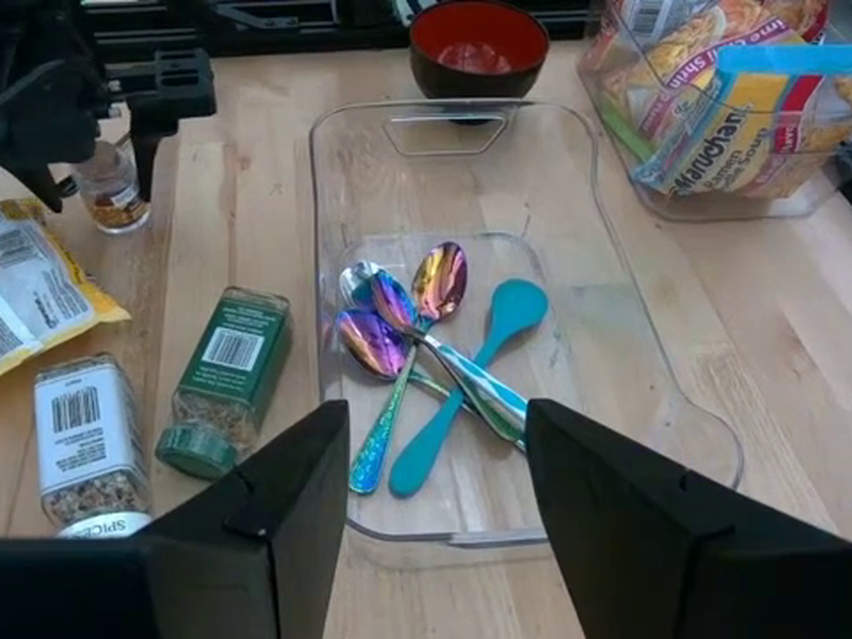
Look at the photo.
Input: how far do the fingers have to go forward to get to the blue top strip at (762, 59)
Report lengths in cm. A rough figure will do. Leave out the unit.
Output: 27
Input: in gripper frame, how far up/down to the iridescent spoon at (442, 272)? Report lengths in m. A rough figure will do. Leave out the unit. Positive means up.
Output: -0.05
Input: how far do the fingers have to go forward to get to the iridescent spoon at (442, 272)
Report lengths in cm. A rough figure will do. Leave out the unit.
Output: 27
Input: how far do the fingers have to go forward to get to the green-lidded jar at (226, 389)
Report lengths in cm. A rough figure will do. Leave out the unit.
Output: 18
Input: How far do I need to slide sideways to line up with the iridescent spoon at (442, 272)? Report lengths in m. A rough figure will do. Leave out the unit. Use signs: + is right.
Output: 0.03
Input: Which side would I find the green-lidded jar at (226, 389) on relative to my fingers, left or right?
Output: left
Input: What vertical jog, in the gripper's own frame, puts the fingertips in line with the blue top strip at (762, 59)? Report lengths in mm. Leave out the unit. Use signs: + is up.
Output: 83
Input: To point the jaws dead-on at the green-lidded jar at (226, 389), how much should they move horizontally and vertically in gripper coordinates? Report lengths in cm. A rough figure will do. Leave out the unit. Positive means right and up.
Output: (-9, -8)
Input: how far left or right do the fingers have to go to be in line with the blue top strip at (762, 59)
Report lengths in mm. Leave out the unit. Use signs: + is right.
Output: 213
